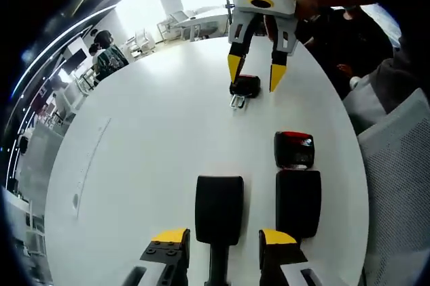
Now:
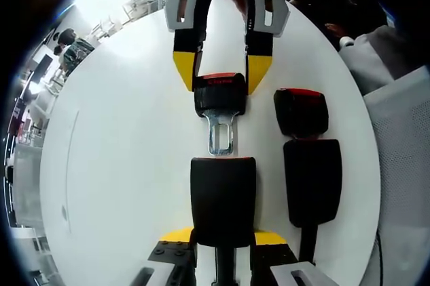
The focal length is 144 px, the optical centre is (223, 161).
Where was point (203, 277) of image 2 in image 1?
[196, 275]
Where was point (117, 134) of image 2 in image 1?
[147, 148]
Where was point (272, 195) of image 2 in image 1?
[263, 212]
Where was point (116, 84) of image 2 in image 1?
[151, 106]
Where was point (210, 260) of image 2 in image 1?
[205, 260]
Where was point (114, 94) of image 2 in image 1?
[148, 114]
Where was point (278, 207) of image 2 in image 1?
[267, 222]
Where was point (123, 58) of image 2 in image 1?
[158, 84]
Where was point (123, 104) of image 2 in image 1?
[156, 125]
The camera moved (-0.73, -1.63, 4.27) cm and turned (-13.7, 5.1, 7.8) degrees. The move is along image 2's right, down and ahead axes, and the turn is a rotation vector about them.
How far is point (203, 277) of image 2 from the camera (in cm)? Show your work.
Match in image 1: (196, 275)
Lens distortion: too large to triangulate
Depth by eye ~ 11.7 cm
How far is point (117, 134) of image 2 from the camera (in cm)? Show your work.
Match in image 1: (147, 148)
Lens distortion: too large to triangulate
Depth by eye ~ 15.3 cm
